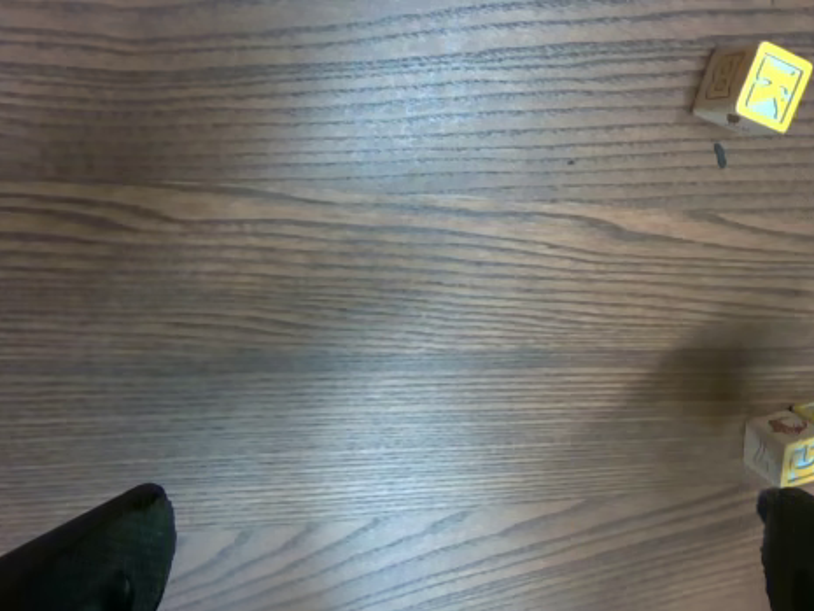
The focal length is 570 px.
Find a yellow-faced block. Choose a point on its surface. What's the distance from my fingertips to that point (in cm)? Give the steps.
Where the fingertips would meet: pixel (455, 518), depth ≈ 9.5 cm
Yellow-faced block: pixel (757, 76), depth ≈ 23.3 cm
Forward = object depth − fingertip depth = 23.3 − 9.5 = 13.8 cm
Right of the fingertips ≈ 12.4 cm
Down from the fingertips ≈ -13.3 cm
Distance = √(forward² + right² + down²) = √(13.8² + 12.4² + (-13.3)²) = 22.8 cm
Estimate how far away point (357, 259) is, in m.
0.246
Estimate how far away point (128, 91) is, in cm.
20.6
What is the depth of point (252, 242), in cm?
23.3
